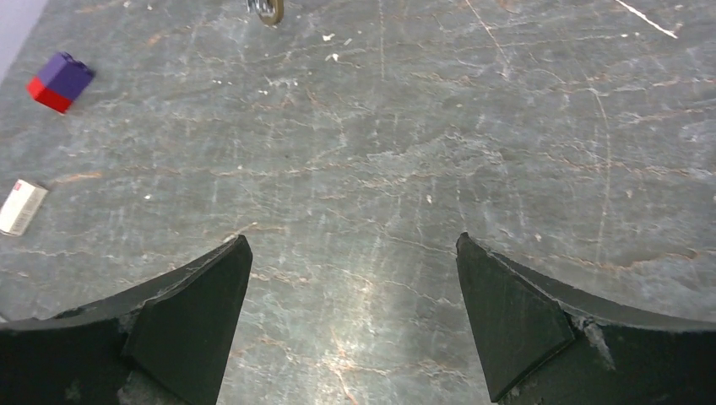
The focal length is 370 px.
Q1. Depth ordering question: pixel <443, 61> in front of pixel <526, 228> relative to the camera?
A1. No

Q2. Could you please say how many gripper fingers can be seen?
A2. Two gripper fingers.

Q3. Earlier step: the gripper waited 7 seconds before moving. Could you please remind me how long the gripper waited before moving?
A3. The gripper waited 7 seconds before moving.

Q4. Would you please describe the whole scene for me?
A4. A grey stone-like surface with pale and brownish veins fills most of the view. A purple-and-red block and a small whitish block are on the left, and part of a metallic, ring-like object shows at the top edge. Two dark gripper fingers reach in from the bottom corners, with nothing held between them.

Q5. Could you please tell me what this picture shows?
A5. It shows a grey, marble-patterned surface with a few small objects near its left and top edges, seen from just behind a gripper.

